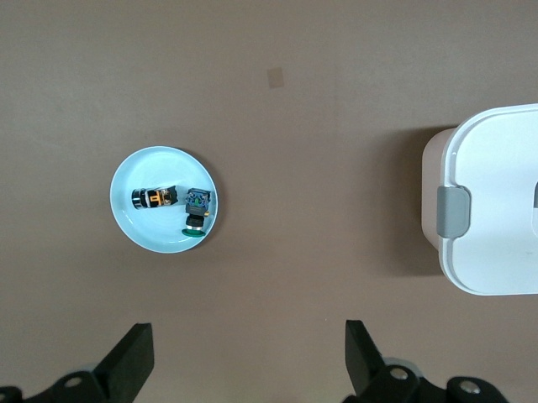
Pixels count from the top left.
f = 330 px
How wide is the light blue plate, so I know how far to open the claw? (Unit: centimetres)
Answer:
18.5 centimeters
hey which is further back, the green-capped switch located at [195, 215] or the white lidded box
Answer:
the green-capped switch
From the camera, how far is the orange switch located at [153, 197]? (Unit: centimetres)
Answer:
52.8 centimeters
